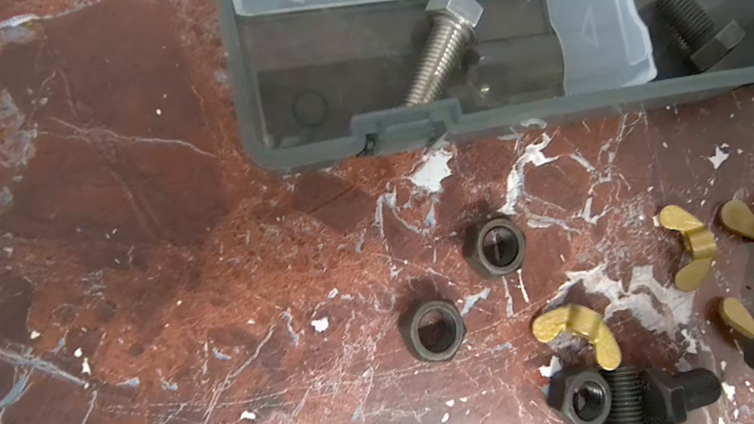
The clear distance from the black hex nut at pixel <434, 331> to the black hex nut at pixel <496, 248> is 1.8 centimetres.
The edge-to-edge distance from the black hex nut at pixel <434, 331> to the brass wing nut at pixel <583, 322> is 3.8 centimetres.
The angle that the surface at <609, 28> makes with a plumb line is 1 degree.
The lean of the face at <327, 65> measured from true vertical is 88 degrees.
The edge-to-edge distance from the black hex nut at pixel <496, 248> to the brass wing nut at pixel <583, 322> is 2.7 centimetres.
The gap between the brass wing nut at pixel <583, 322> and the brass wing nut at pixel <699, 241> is 5.1 centimetres.
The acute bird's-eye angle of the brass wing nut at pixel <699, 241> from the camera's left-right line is 73 degrees.
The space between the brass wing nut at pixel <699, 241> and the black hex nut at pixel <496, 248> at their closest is 8.0 centimetres.
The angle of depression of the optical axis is 77 degrees.
